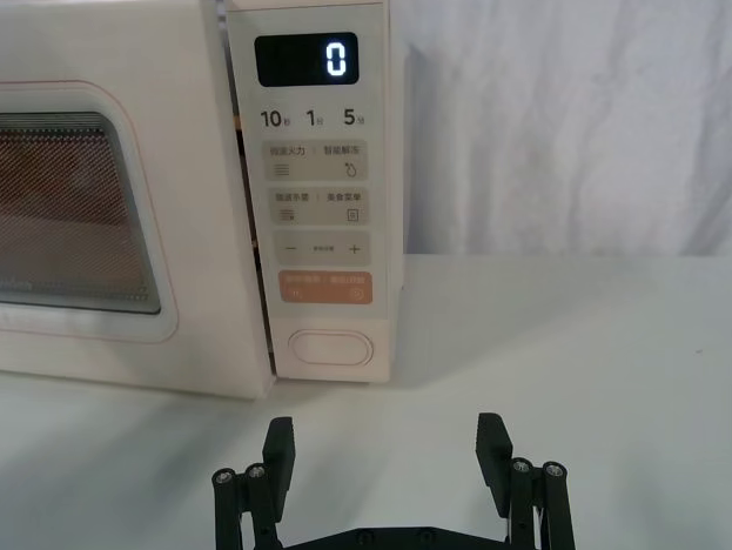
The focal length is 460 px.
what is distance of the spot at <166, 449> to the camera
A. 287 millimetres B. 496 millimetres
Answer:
A
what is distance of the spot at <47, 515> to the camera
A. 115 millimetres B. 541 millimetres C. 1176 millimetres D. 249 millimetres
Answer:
D
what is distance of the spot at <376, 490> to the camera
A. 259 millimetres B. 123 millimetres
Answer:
A
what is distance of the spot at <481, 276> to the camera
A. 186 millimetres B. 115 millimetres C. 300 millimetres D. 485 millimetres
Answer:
D
